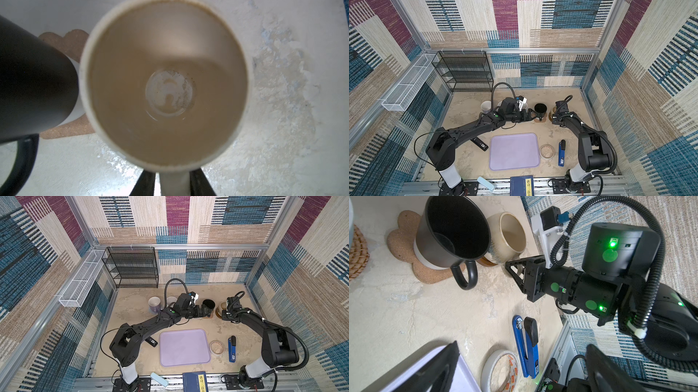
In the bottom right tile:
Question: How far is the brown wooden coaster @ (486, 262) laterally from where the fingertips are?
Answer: 8 cm to the left.

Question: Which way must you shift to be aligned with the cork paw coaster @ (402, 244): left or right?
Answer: Left.

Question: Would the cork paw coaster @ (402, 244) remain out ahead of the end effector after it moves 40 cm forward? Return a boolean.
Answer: False

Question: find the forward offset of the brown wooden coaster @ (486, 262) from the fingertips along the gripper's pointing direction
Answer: 24 cm.

